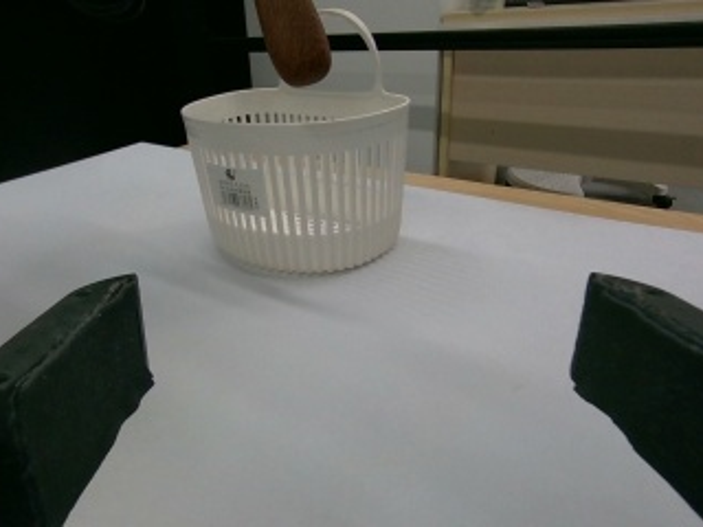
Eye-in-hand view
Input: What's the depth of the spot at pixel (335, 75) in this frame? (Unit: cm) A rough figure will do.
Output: 157 centimetres.
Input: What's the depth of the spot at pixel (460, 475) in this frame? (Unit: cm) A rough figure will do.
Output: 18 centimetres.
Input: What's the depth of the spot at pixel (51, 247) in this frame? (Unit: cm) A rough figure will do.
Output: 37 centimetres.
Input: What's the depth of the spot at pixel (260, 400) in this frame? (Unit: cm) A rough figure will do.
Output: 22 centimetres.
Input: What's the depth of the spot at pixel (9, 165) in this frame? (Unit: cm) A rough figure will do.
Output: 87 centimetres.
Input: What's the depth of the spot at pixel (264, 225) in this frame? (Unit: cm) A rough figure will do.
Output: 30 centimetres.
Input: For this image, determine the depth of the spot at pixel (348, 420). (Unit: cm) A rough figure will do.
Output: 20 centimetres.
